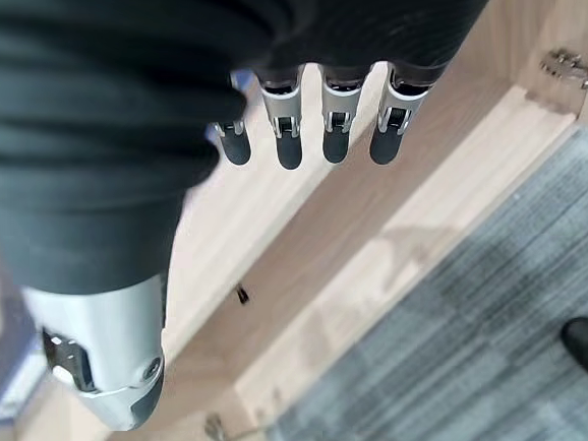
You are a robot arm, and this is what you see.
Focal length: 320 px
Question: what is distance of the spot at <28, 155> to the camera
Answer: 0.044 metres

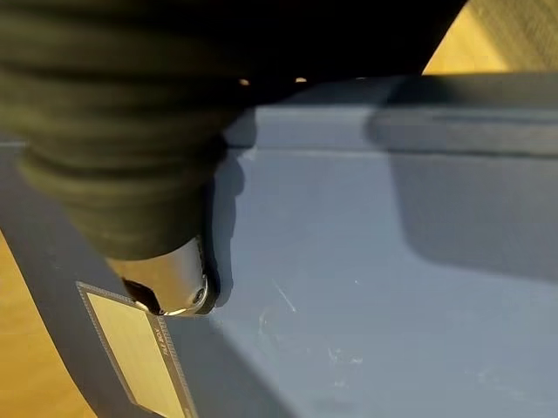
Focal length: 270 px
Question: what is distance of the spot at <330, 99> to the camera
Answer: 0.074 metres

